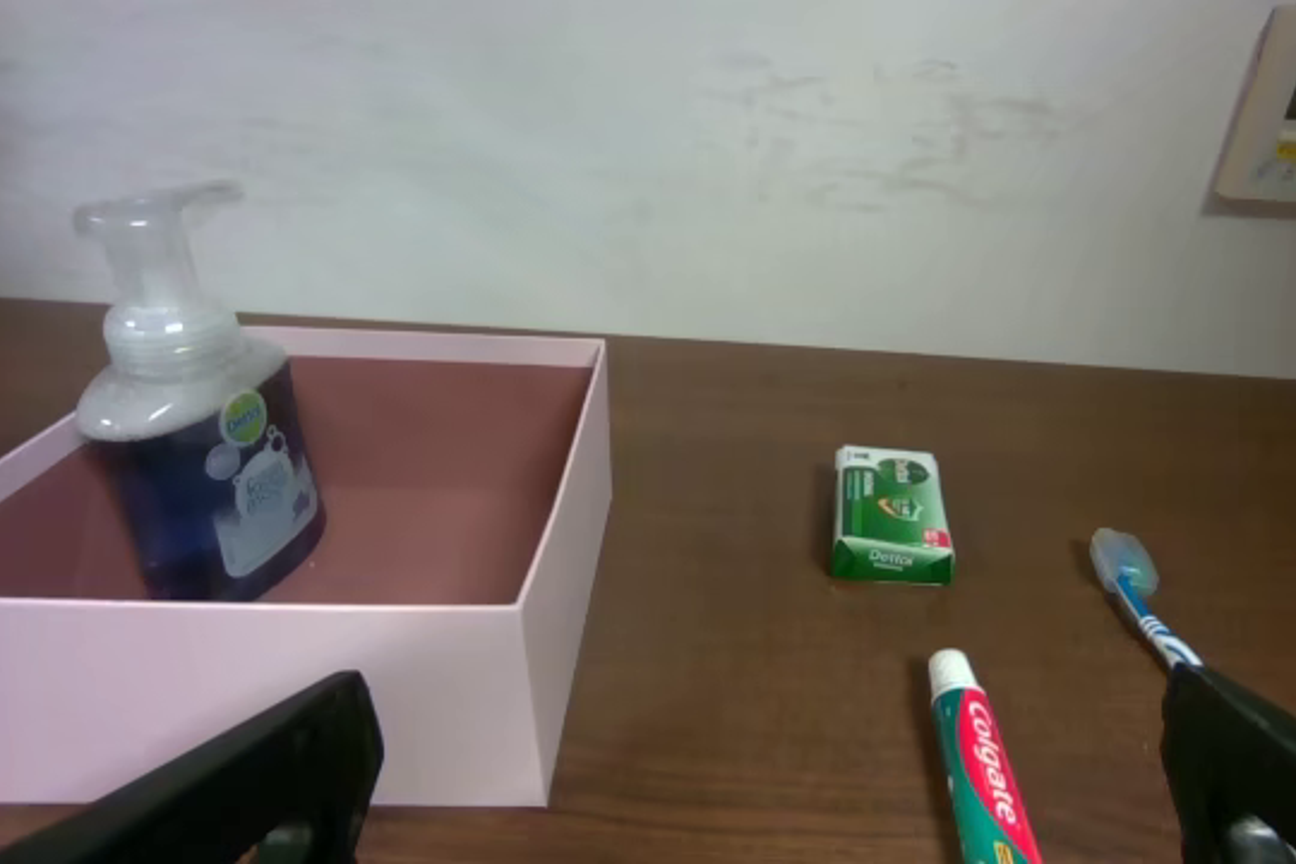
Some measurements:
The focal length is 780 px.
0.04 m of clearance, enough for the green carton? No
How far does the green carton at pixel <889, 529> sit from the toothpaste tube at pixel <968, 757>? About 0.123 m, straight-line.
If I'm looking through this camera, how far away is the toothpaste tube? Its depth is about 0.270 m.
